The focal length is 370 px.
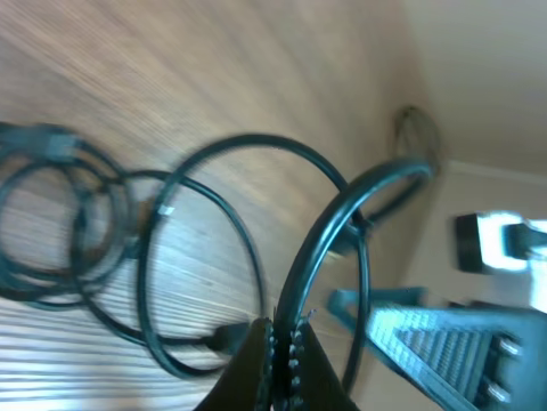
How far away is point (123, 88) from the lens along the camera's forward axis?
275 millimetres

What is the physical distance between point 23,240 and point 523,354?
29.7 centimetres

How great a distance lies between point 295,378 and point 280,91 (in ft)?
1.23

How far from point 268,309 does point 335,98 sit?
29.0 cm

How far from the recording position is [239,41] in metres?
0.34

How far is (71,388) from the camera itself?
300 mm

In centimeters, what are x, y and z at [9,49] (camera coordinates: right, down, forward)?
(-15.5, -9.2, 22.0)

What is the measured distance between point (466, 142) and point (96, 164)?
795 mm

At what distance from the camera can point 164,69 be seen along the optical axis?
11.64 inches

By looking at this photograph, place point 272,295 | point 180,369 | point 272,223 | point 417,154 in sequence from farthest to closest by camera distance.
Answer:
point 417,154 → point 272,295 → point 272,223 → point 180,369

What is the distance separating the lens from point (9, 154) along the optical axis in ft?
0.76

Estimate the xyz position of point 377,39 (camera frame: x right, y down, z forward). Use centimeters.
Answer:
(15.0, -23.8, 52.6)

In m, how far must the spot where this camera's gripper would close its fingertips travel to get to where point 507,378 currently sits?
0.14

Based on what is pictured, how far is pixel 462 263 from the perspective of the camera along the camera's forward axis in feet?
0.84

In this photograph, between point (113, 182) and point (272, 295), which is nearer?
point (113, 182)

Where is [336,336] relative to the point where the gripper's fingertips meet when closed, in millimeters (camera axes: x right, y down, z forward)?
(113, 201, 567)

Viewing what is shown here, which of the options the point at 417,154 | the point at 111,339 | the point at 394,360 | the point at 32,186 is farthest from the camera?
the point at 417,154

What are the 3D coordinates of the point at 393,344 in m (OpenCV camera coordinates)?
(0.058, 0.066, 0.174)

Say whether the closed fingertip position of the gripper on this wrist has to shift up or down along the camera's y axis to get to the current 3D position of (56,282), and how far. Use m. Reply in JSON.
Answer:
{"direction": "down", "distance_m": 0.022}

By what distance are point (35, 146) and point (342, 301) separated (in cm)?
23.5

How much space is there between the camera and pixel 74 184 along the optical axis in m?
0.27

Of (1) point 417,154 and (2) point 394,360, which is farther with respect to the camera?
(1) point 417,154

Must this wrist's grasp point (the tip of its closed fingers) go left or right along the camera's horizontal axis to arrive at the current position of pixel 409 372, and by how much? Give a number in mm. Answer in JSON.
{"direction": "right", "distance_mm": 63}

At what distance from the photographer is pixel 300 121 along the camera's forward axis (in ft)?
1.44

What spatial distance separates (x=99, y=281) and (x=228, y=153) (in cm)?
16.2

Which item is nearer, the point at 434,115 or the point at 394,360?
the point at 394,360

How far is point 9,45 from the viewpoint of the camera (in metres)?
0.22
